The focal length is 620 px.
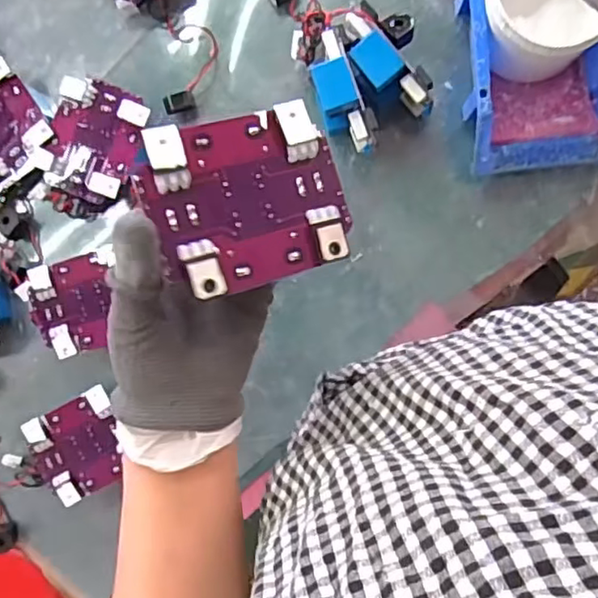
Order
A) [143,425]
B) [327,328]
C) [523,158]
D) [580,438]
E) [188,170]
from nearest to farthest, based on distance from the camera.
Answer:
[580,438], [188,170], [143,425], [523,158], [327,328]

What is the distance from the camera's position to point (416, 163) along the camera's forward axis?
556mm

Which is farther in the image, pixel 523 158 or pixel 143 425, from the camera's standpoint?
pixel 523 158

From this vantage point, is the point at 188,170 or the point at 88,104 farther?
the point at 88,104

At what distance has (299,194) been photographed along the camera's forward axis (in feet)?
1.027

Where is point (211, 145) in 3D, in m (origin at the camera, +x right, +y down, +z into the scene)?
(-0.042, -0.074, 0.299)

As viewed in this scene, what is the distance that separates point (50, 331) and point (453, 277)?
0.359 metres

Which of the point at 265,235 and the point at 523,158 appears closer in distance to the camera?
the point at 265,235

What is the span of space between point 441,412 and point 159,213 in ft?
0.516

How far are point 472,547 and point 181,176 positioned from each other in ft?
0.643

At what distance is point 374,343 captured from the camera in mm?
553

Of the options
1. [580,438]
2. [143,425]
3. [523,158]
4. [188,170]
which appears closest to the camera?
[580,438]

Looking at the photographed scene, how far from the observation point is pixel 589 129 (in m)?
0.495

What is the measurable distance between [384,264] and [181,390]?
28.6cm

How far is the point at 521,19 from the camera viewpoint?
0.486 metres

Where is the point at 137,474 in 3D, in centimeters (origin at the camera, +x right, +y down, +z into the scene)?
(-8.5, 9.3, 32.9)

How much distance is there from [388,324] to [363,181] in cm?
12.9

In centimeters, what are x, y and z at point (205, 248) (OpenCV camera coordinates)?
(-4.4, -2.4, 29.0)

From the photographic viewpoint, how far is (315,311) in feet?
1.835

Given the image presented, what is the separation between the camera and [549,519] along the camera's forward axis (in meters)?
0.190

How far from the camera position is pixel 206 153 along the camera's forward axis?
29.8cm

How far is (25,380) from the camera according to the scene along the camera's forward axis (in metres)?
0.595

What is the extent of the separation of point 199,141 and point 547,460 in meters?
0.203
